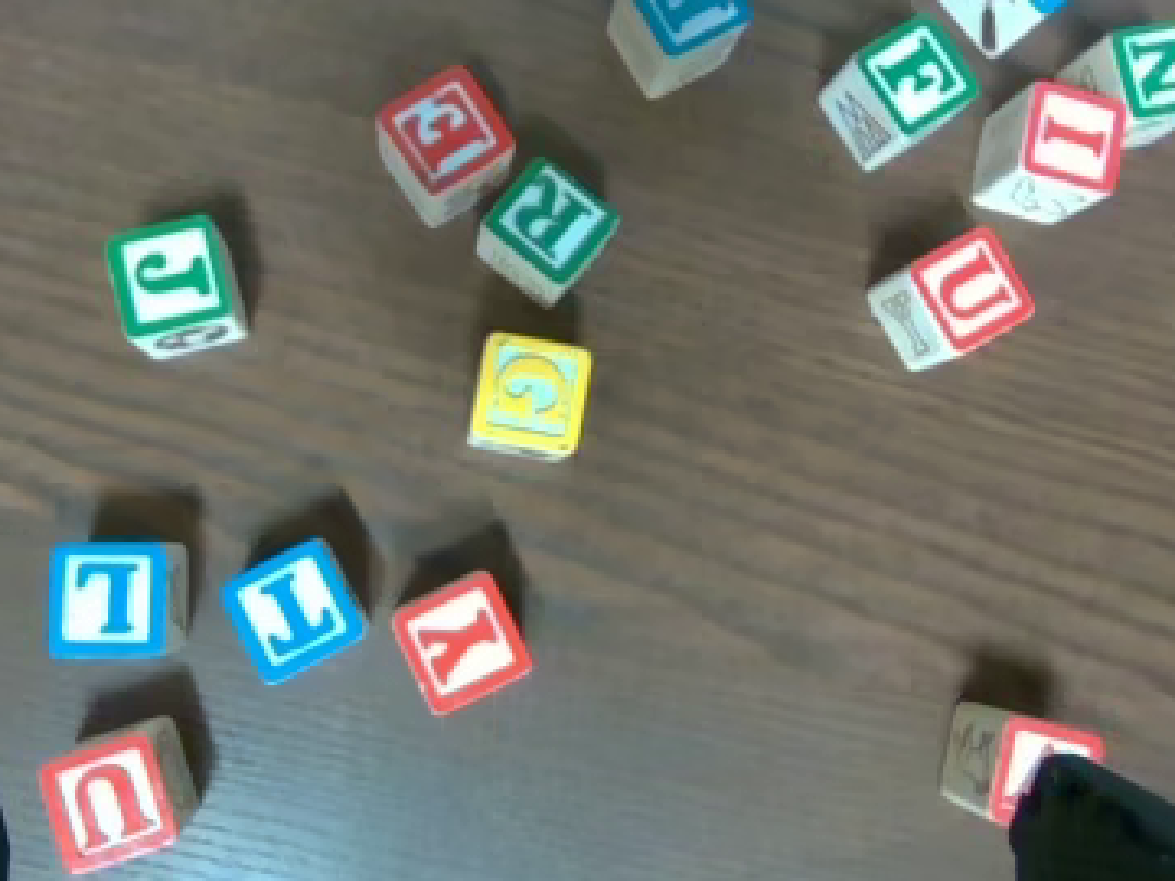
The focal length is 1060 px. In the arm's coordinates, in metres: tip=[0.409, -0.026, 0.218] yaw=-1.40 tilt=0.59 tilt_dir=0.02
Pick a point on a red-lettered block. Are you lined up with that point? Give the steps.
Red-lettered block: pixel (461, 637)
Where the gripper would land: (423, 657)
Error right in the picture ≈ 0.010 m
Error up in the picture ≈ 0.005 m
Picture right, in the arm's axes = (cos(yaw), sin(yaw)) = (cos(-1.40), sin(-1.40)) = (0.170, -0.985)
Picture up, in the arm's axes = (-sin(yaw), cos(yaw)) = (0.985, 0.170)
Move = error right × picture right + error up × picture up = 0.010 × (0.170, -0.985) + 0.005 × (0.985, 0.170) = (0.007, -0.009) m
Target = tip + move = (0.409, -0.026) + (0.007, -0.009) = (0.416, -0.035) m
Length of the move = √(0.007² + (-0.009)²) = 0.011 m
Lined up (within 0.02 m)? 0.011 < 0.02, so yes
